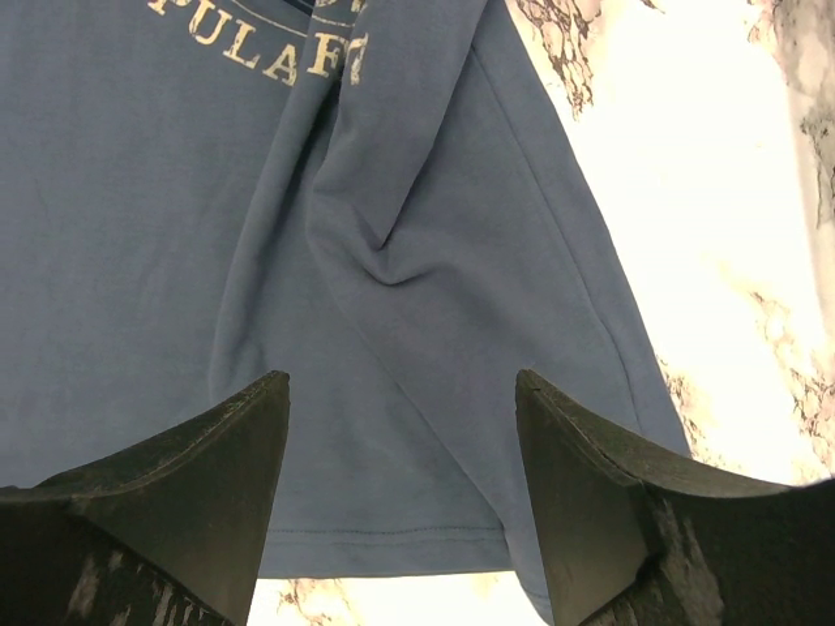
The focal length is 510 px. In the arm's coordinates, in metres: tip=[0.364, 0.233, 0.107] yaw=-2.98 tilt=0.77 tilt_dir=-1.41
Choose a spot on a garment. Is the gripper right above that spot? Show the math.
Garment: pixel (227, 214)
Going straight down, the gripper lands at: (406, 348)
Offset right in the picture ~ -0.081 m
Offset up in the picture ~ 0.058 m
Picture right, in the arm's axes = (cos(yaw), sin(yaw)) = (cos(-2.98), sin(-2.98)) = (-0.987, -0.161)
Picture up, in the arm's axes = (-sin(yaw), cos(yaw)) = (0.161, -0.987)
Move = offset right * picture right + offset up * picture up = -0.081 * (-0.987, -0.161) + 0.058 * (0.161, -0.987) = (0.089, -0.044) m
Target = tip + move = (0.364, 0.233) + (0.089, -0.044) = (0.453, 0.189) m
Distance to move = sqrt(0.089**2 + (-0.044)**2) = 0.099 m
Lined up (within 0.02 m)? 0.099 >= 0.02, so no
